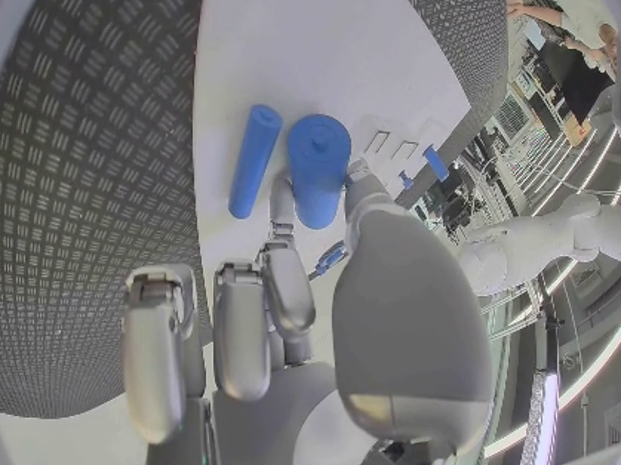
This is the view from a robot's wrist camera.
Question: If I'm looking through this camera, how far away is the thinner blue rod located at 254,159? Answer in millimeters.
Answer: 80 millimeters.

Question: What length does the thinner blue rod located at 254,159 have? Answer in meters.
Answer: 0.049 meters.

